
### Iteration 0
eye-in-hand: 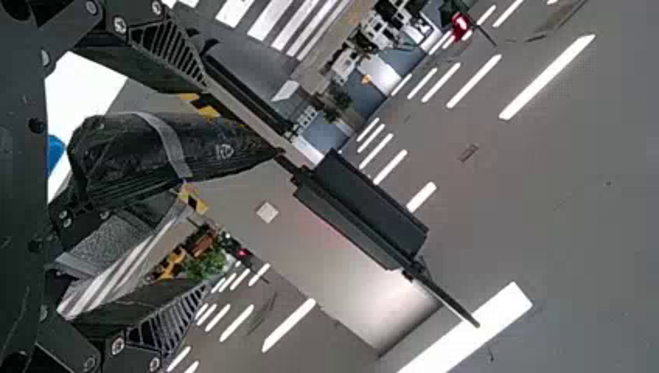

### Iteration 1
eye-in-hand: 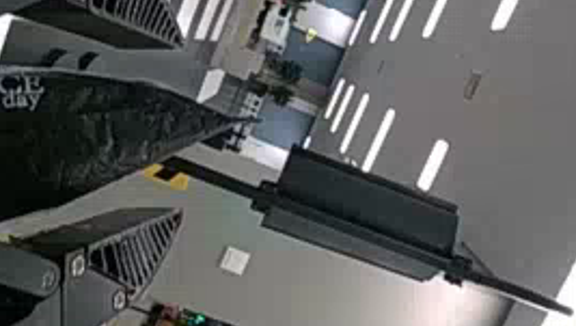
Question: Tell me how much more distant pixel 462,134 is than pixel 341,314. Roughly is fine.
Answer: ~1.4 metres.

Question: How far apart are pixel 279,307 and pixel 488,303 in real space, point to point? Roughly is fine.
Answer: ~1.1 metres.

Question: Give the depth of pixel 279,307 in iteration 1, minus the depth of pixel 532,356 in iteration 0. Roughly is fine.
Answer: 0.7 metres.

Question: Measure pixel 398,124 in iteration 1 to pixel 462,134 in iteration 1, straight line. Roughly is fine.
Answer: ~2.1 metres.

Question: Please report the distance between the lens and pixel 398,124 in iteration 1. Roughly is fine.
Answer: ~5.9 metres.

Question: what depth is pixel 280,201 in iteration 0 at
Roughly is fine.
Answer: ~2.4 metres.

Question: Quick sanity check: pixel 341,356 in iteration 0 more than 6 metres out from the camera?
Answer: Nope.

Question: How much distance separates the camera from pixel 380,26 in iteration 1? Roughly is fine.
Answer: ~9.7 metres.

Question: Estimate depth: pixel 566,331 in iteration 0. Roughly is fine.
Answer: ~1.7 metres.

